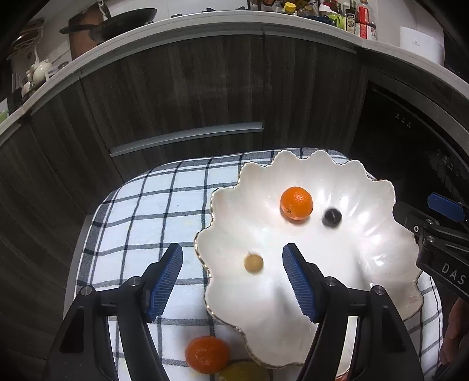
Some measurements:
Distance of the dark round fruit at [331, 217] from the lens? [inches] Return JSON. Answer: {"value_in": 9.1}
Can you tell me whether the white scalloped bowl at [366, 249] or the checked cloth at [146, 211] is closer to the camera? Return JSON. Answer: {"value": "white scalloped bowl"}
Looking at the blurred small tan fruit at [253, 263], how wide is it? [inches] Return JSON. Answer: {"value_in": 0.9}
